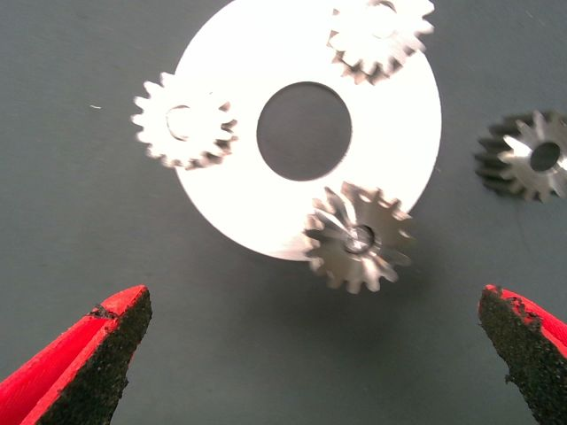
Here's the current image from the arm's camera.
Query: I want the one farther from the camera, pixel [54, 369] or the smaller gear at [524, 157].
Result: smaller gear at [524, 157]
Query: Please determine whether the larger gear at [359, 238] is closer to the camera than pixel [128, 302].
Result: No
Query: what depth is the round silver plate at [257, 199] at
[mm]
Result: 180
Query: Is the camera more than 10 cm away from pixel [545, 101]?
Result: Yes
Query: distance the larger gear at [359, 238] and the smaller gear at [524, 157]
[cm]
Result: 8.9
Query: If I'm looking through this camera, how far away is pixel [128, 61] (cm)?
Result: 17.1
